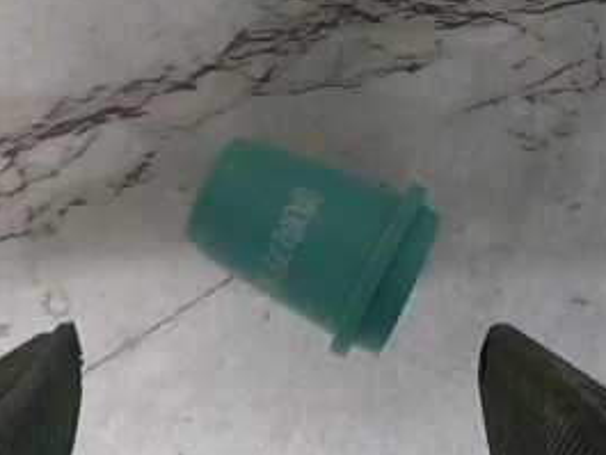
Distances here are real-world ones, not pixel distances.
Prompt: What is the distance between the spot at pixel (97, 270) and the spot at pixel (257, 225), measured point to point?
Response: About 4.7 centimeters apart.

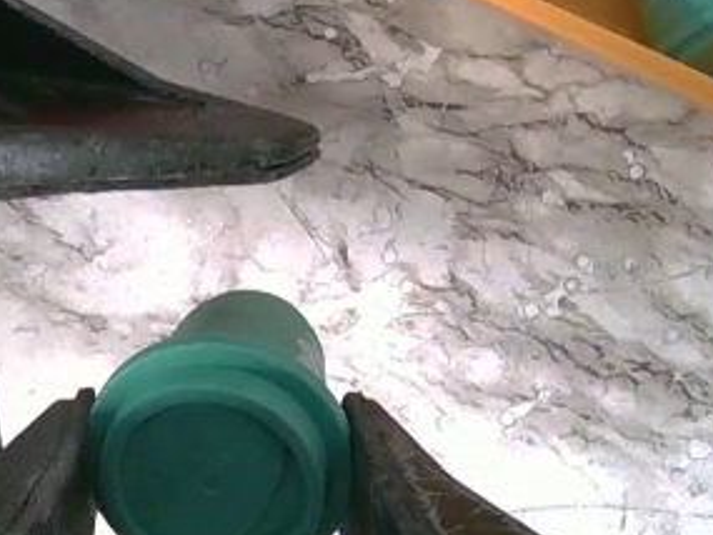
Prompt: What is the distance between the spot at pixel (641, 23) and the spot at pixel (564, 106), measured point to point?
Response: About 3.5 centimeters apart.

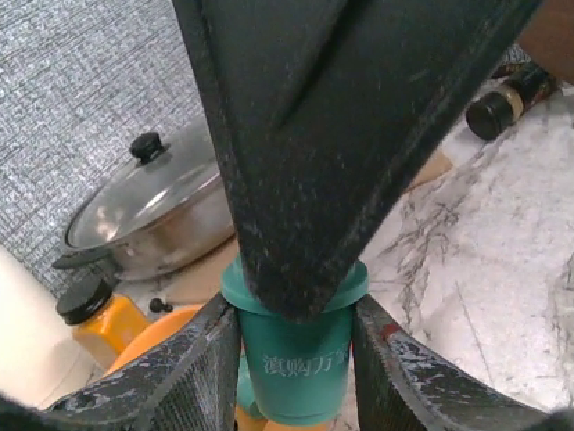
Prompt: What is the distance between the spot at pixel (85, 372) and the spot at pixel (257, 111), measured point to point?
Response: About 48.6 centimeters apart.

